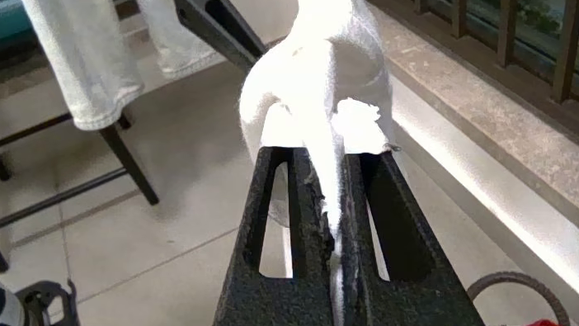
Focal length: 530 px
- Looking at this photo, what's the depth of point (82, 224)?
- ~135.3 cm
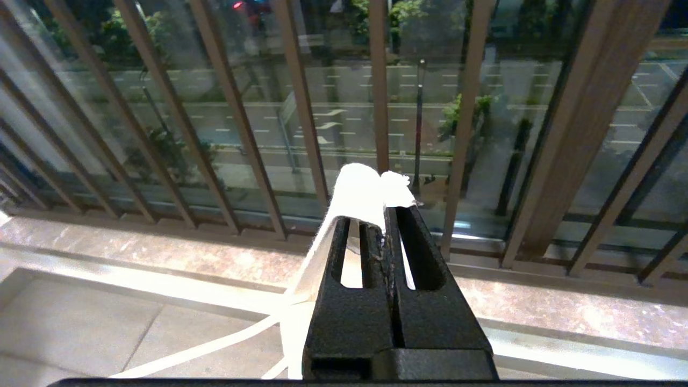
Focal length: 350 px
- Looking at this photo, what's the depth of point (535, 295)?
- ~72.2 cm
